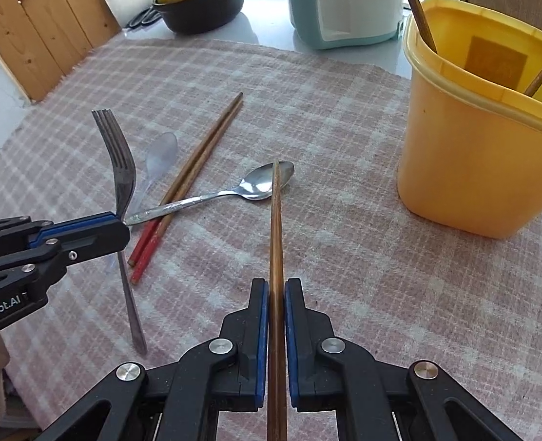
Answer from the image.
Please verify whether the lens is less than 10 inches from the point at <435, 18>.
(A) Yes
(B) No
A
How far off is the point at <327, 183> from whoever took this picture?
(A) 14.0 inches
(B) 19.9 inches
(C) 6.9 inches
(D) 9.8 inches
D
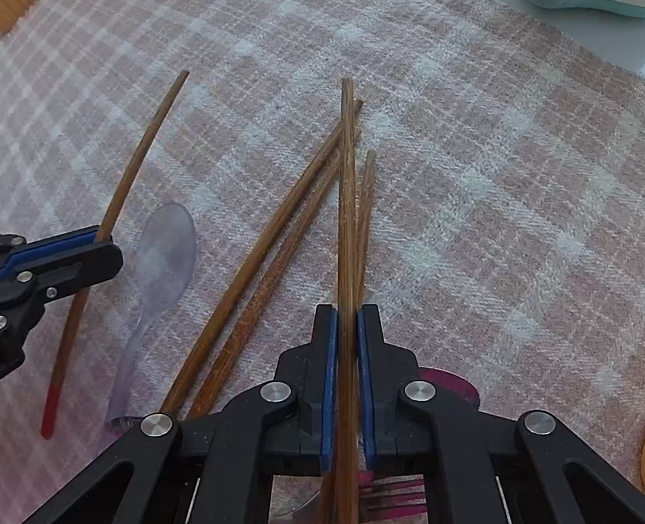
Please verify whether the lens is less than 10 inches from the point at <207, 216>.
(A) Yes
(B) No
A
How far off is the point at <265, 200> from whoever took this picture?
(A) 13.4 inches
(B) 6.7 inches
B
